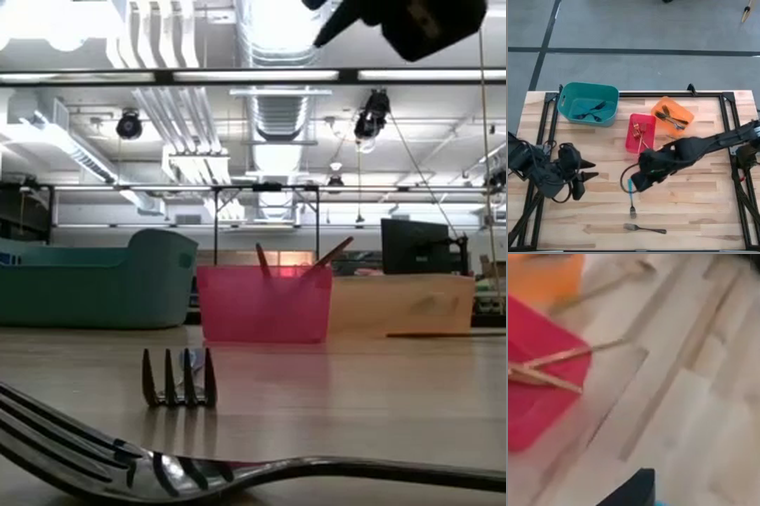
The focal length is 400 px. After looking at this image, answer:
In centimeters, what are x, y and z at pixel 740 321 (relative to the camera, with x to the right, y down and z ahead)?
(15.8, -8.6, 58.1)

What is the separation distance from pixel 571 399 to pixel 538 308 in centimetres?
17.6

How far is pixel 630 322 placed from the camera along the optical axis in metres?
0.548

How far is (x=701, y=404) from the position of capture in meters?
0.478

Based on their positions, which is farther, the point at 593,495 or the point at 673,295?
the point at 673,295

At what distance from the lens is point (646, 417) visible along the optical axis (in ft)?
1.499

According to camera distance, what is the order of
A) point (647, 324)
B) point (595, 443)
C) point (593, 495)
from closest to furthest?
point (593, 495) → point (595, 443) → point (647, 324)

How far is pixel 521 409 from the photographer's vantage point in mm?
441

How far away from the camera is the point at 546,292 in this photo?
0.547 m

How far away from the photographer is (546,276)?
20.93 inches

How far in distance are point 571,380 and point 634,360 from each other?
111 mm

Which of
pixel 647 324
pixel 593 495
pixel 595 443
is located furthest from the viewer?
pixel 647 324

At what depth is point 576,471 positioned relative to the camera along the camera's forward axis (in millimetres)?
405

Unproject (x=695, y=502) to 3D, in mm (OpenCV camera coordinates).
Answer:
(64, 127, 398)

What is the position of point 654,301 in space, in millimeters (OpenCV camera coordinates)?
(32, -111, 581)

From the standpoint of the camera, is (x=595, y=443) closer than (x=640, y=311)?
Yes

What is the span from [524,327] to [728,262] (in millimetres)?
369

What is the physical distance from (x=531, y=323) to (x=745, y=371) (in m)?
0.271

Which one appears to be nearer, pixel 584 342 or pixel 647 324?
pixel 584 342

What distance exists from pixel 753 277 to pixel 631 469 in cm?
40.3

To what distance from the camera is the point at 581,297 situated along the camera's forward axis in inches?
22.26

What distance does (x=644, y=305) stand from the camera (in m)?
0.573

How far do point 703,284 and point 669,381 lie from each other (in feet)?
0.675
